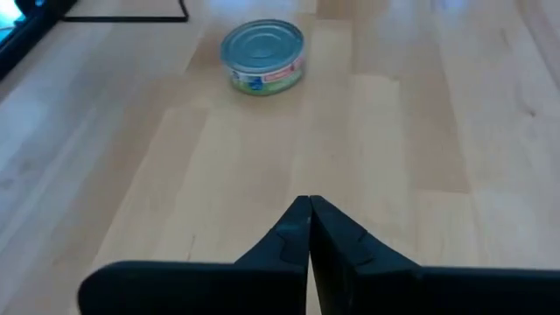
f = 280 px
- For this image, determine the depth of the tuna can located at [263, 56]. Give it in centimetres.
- ~27.1 cm
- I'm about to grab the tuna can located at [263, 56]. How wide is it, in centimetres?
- ~8.0 cm
